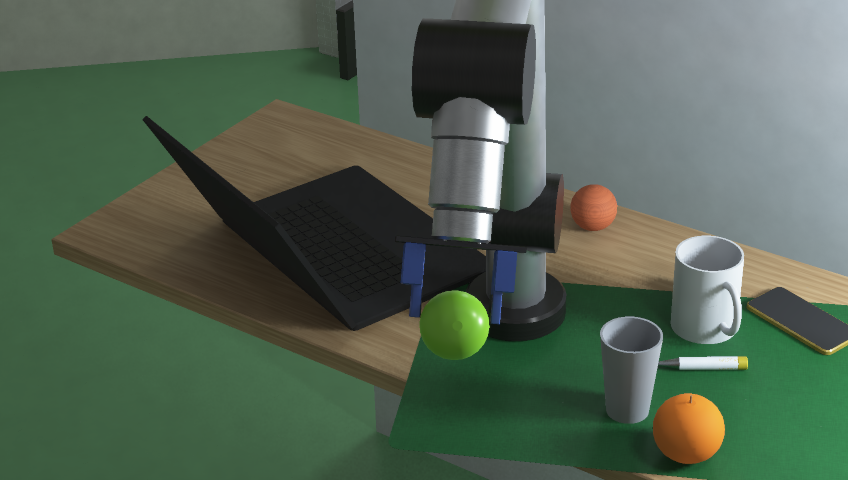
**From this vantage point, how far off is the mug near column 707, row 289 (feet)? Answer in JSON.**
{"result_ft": 6.5}

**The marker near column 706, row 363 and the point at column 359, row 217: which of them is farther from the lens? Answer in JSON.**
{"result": "point at column 359, row 217"}

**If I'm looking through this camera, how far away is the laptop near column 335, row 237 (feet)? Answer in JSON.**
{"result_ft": 7.4}

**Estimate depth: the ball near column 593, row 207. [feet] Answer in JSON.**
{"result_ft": 7.3}

